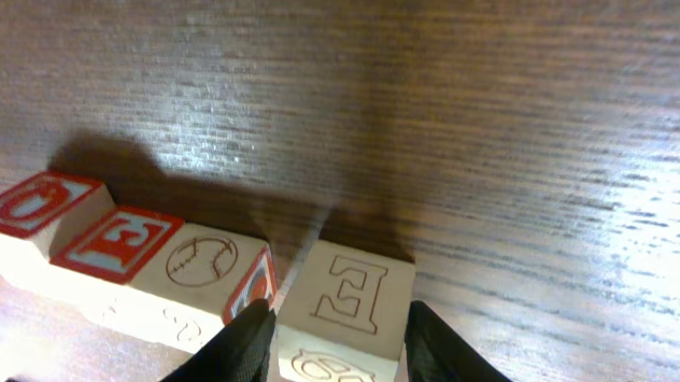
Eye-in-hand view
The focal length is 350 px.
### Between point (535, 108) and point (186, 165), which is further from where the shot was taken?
That's point (186, 165).

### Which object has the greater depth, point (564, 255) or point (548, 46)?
Point (564, 255) is the farther one.

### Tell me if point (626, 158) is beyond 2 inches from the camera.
yes

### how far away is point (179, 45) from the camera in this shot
It's 3.2 inches away.

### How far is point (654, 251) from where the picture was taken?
Its depth is about 3.1 inches.

